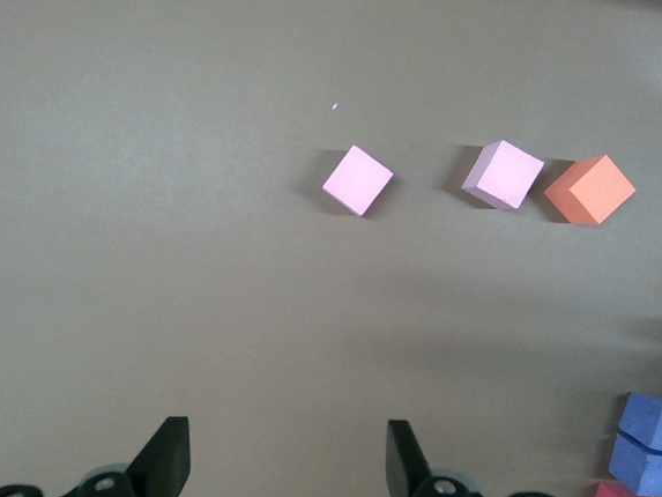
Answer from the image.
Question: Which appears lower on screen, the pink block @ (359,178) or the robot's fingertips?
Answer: the robot's fingertips

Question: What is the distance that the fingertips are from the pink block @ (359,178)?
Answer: 42.4 centimeters

